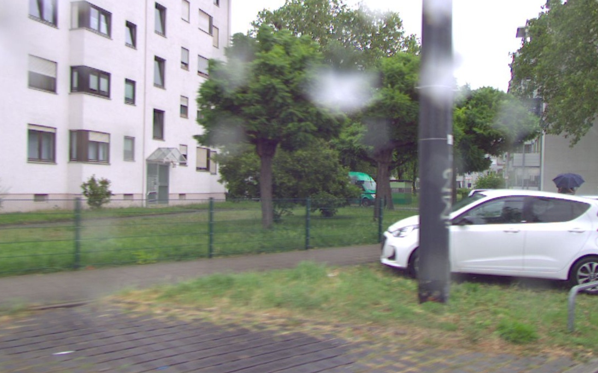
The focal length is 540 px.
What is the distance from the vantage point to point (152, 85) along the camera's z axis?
28340 mm

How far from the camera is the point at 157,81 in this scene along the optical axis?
30417mm

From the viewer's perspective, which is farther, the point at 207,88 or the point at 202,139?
the point at 202,139

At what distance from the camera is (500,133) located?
1838cm

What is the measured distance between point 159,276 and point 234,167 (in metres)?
9.20

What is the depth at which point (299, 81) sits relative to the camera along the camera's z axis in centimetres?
1180

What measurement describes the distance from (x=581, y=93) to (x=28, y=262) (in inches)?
1191

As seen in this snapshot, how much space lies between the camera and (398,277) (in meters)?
8.11

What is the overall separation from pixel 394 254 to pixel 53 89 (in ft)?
62.8

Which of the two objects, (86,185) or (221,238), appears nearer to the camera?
(221,238)

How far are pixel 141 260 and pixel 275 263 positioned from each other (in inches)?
91.0

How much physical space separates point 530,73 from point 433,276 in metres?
37.3

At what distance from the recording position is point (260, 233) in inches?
454

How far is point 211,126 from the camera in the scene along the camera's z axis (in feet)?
42.6

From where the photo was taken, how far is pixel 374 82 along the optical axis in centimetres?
1653

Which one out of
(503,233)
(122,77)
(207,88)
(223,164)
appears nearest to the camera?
(503,233)

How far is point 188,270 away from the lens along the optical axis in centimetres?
836

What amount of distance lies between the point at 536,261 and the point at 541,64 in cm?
2808

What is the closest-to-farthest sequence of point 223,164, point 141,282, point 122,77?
point 141,282 → point 223,164 → point 122,77

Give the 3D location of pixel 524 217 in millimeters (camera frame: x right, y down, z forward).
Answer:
(3465, 464, 8517)

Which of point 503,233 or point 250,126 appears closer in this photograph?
point 503,233

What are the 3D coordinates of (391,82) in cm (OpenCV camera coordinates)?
(244, -265, 1457)

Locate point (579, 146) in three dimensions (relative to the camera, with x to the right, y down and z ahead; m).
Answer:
(20.69, -2.80, 41.25)
